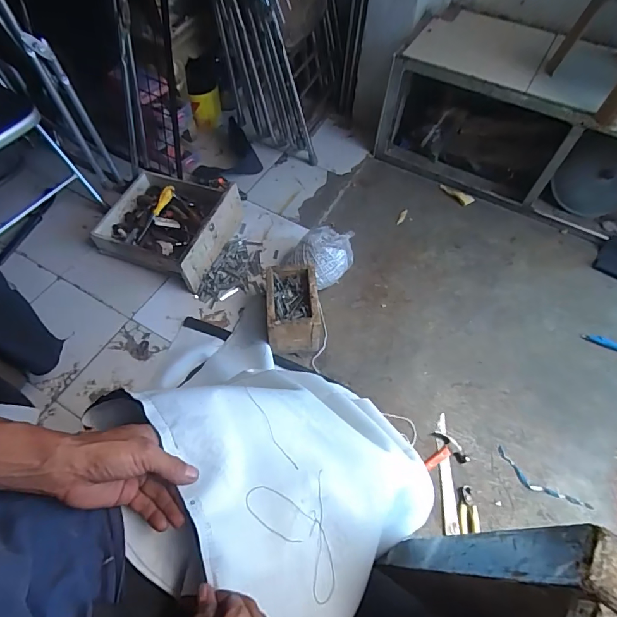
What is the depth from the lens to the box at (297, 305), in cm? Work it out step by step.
Opposite edges: (290, 266), (295, 354)
Physical size across the line of sight ~ 25.4 cm
Size in the image = sqrt((295 - 290)**2 + (354 - 266)**2) = 88 px
Focal length ~ 410 px
Depth = focal length * physical size / size in the image = 410 * 25.4 / 88 = 118.3 cm
